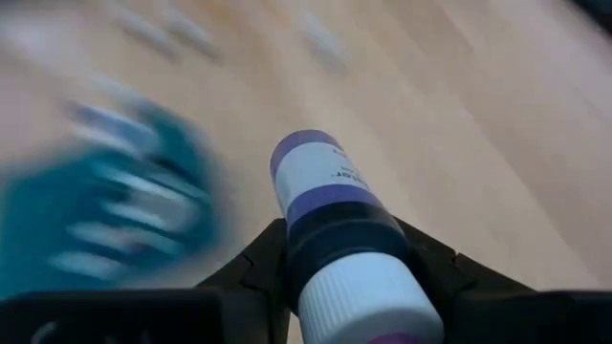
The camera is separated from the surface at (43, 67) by 41 cm.
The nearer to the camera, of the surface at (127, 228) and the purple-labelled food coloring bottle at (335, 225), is the purple-labelled food coloring bottle at (335, 225).
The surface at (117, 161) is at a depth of 34 cm.
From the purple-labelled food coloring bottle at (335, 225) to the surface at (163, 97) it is 35 cm.
